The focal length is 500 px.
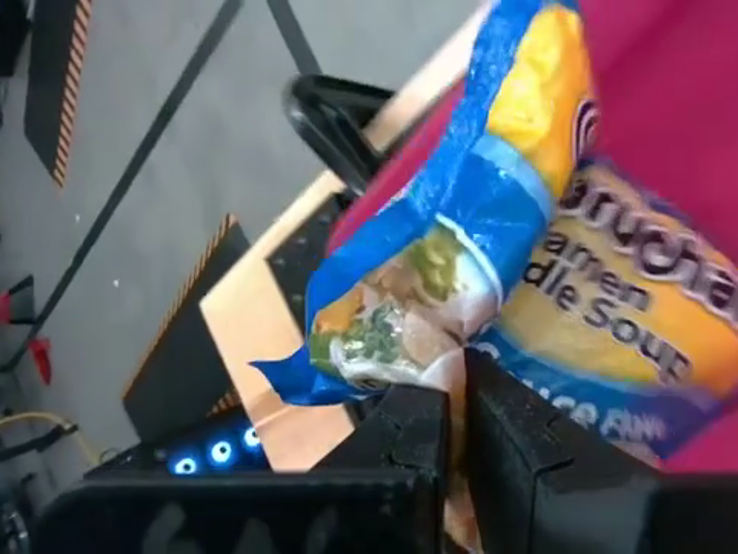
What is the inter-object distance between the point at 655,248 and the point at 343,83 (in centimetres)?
15.9

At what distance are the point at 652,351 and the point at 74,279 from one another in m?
2.94

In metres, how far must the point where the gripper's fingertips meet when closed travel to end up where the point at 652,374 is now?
0.05

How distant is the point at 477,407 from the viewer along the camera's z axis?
8.0 cm

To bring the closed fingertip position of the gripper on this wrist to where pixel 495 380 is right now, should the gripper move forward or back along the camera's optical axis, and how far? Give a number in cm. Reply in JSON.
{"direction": "back", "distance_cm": 2.4}

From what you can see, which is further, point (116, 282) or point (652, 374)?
point (116, 282)

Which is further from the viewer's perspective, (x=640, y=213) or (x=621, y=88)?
(x=621, y=88)

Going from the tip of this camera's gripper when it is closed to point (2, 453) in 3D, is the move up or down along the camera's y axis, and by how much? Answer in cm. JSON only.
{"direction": "down", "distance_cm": 107.7}

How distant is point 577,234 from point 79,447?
3.41 meters

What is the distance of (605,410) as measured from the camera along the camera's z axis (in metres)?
0.11

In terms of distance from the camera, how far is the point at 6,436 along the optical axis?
3422 millimetres

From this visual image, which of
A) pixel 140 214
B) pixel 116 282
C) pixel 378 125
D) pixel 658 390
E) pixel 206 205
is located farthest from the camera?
pixel 116 282

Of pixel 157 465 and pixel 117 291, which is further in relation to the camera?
pixel 117 291

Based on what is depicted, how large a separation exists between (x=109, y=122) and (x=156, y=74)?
0.41 metres

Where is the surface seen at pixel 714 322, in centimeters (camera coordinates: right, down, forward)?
(8.1, 1.1, 11.0)

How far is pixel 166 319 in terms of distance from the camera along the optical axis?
2.08 metres

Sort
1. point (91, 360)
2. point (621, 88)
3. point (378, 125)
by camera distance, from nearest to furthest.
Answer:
point (621, 88) < point (378, 125) < point (91, 360)

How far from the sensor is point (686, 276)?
11.3 centimetres

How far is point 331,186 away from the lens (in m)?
0.23

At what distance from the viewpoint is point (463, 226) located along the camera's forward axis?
0.327ft

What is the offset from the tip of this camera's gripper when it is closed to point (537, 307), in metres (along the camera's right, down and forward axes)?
(0.022, -0.013, 0.009)

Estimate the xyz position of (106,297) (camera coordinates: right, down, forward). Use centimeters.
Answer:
(-122.1, 9.8, 241.5)

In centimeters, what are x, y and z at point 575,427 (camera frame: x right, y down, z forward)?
(2.9, 2.1, 6.7)

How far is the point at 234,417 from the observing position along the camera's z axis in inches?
61.03

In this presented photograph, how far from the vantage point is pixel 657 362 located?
11.1cm

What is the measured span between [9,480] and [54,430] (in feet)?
3.08

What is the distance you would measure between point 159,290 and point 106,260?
45.2 cm
